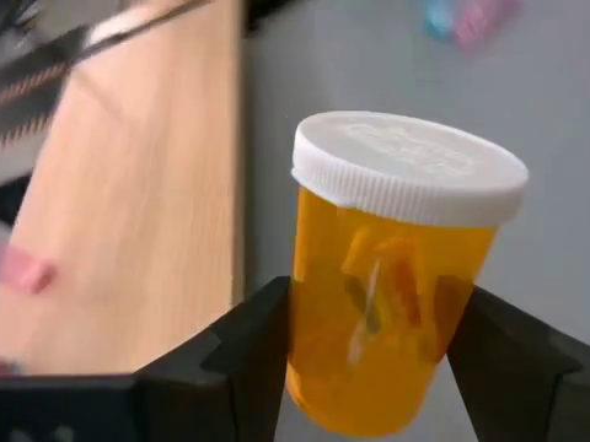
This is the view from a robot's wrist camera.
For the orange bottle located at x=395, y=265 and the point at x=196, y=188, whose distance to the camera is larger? point at x=196, y=188
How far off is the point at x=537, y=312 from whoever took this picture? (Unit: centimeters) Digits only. 17.9
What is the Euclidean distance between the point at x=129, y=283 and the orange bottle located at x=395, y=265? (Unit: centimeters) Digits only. 20.8
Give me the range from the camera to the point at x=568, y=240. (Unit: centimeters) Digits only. 18.8
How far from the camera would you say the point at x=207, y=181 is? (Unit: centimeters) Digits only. 25.4
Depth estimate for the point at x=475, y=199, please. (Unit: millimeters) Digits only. 60
